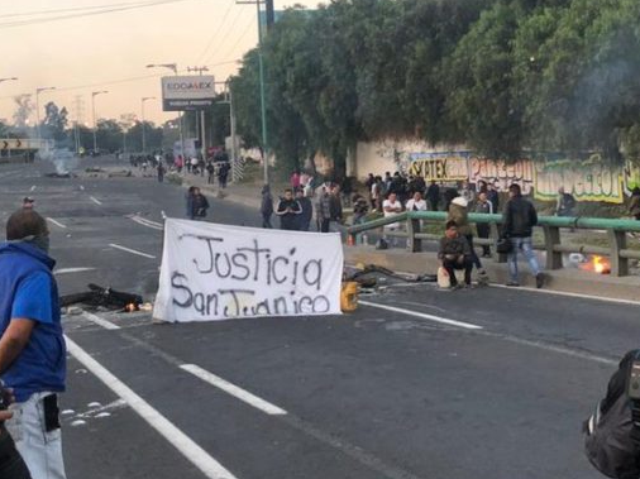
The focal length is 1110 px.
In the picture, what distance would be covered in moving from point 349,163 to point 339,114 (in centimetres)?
575

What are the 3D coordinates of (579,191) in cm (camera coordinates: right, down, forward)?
(827, -153, 3594)

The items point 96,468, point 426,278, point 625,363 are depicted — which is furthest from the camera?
point 426,278

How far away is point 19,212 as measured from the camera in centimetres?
587

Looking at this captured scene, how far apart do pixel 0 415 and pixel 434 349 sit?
923 centimetres

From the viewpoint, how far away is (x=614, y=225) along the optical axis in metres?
15.9

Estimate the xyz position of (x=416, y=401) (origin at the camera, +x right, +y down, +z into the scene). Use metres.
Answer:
(0.81, 1.36, 9.38)

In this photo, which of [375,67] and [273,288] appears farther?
[375,67]

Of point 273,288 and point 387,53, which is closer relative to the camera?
point 273,288

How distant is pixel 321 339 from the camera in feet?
42.5

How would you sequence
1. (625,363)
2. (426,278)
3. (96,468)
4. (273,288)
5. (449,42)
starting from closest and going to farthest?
1. (625,363)
2. (96,468)
3. (273,288)
4. (426,278)
5. (449,42)

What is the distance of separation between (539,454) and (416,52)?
3787cm

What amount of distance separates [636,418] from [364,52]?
4683 centimetres

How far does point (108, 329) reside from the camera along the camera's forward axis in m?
14.5

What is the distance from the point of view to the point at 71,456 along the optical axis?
7.97 m

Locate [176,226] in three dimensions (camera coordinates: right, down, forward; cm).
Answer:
(-195, -17, 1501)

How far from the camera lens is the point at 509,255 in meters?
17.4

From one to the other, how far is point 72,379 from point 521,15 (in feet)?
99.6

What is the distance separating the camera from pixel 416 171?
48563mm

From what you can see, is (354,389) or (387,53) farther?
(387,53)

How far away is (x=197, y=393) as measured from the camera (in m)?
10.1

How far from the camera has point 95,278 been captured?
21.7 m

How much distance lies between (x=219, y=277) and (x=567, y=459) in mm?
8206
